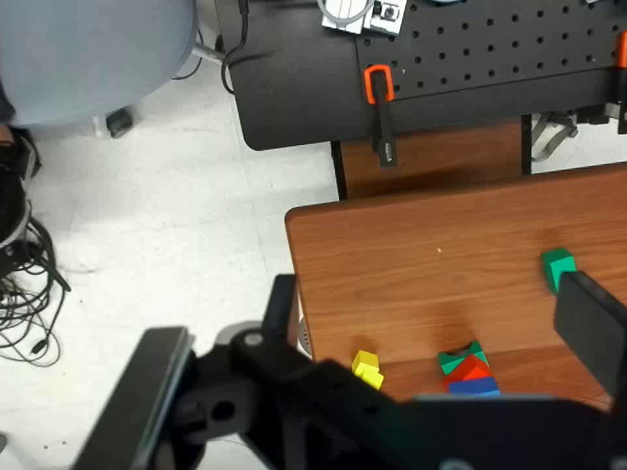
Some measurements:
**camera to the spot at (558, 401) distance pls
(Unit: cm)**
roughly 9.4 cm

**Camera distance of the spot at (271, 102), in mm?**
roughly 556 mm

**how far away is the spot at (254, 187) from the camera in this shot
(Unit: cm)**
roughly 145.9 cm

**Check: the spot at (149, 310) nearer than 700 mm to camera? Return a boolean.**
false

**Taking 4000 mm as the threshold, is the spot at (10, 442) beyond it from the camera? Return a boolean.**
false

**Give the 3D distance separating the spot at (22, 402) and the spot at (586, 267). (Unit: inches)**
roughly 77.7 in

